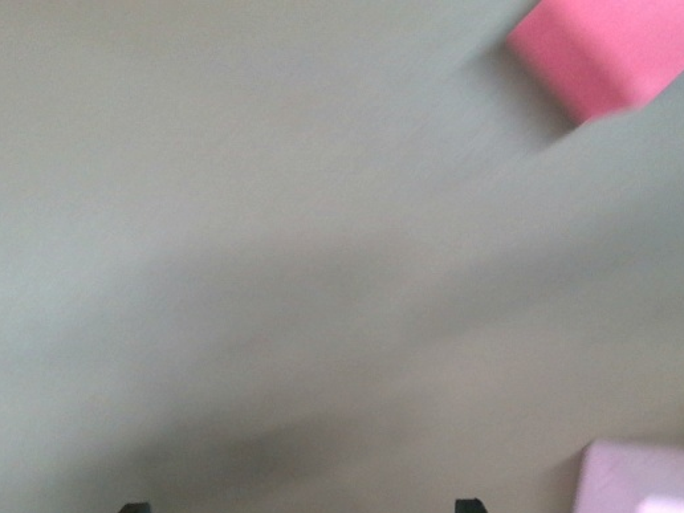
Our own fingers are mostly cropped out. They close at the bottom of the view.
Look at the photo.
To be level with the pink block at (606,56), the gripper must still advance 5.8 centimetres.
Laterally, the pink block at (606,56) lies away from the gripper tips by 11.8 centimetres right.
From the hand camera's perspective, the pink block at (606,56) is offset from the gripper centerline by 16.0 centimetres up.
